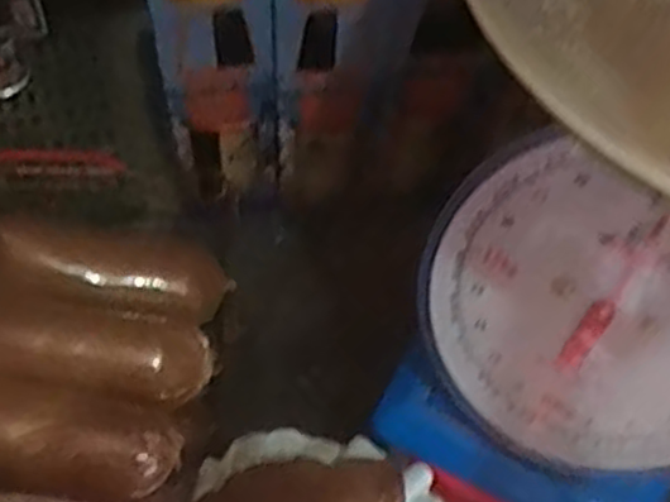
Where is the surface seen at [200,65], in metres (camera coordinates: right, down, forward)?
(-0.113, -0.152, 0.754)

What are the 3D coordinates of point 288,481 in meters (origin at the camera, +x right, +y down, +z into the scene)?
(-0.018, 0.091, 0.337)

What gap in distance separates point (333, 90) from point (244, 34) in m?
0.093

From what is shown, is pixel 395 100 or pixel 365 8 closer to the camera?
pixel 365 8

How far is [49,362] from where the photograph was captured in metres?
0.574

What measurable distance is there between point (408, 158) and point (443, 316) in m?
0.331

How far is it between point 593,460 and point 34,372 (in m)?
0.364

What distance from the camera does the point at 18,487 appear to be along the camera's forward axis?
55.7cm

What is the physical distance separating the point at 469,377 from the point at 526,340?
0.043 metres

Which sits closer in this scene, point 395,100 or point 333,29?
point 333,29

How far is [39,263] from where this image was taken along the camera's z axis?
613 mm

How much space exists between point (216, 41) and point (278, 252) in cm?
24.4

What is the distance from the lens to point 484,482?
573 millimetres

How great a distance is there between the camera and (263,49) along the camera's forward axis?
2.420 feet

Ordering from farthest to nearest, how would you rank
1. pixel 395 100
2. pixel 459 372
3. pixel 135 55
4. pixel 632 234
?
pixel 135 55 > pixel 395 100 > pixel 459 372 > pixel 632 234

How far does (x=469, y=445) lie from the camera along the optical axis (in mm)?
570

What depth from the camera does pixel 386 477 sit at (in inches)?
13.33

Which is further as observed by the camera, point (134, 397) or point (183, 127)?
point (183, 127)

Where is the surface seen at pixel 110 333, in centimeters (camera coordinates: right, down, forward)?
(-15.5, 5.7, 59.6)

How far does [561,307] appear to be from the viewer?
1.692 ft

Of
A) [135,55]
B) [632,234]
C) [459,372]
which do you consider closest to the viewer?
[632,234]

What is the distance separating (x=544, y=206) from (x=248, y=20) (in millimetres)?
320

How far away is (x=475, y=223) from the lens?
514 mm
